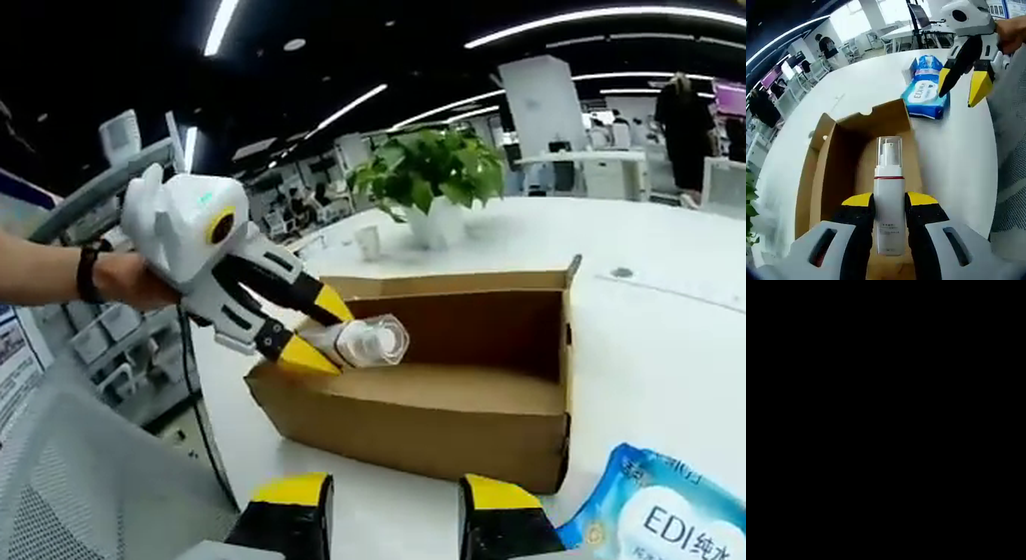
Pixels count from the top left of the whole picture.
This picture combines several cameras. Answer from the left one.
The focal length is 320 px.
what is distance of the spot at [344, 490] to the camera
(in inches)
roughly 8.9 in

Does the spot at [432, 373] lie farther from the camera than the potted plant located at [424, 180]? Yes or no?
no

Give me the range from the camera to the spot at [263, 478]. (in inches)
roughly 10.4 in

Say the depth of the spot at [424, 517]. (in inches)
roughly 7.2 in

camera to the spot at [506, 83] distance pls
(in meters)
roughly 4.415 m

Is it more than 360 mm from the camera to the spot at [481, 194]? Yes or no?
yes

